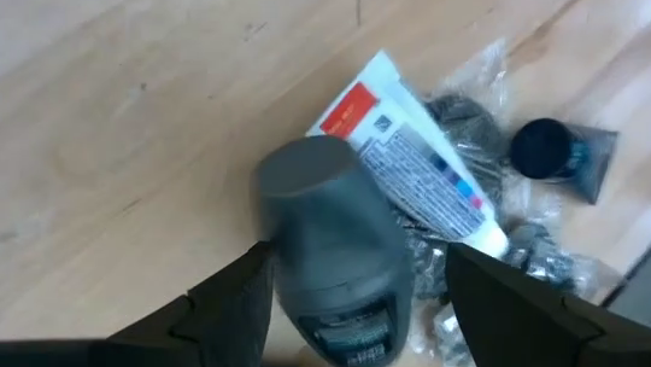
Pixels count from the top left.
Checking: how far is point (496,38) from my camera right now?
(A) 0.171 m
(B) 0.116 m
A
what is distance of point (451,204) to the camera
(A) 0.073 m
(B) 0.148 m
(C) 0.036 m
B
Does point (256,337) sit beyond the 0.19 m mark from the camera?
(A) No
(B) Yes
A
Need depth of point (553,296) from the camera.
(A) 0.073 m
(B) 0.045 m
A
